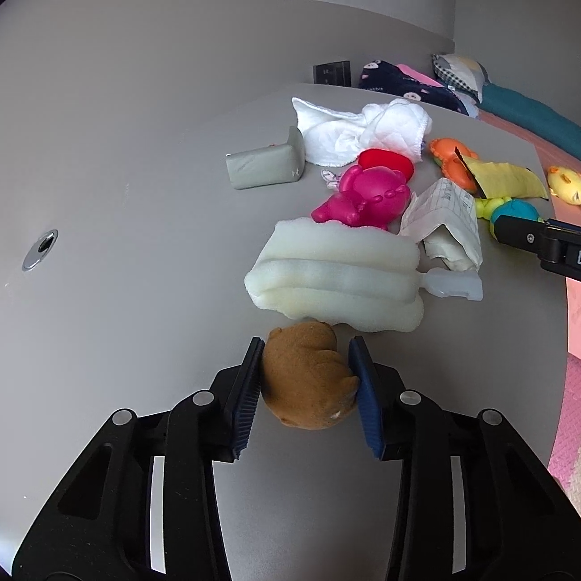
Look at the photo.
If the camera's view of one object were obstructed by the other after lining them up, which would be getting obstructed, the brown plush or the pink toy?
The pink toy
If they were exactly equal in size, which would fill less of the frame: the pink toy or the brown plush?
The pink toy
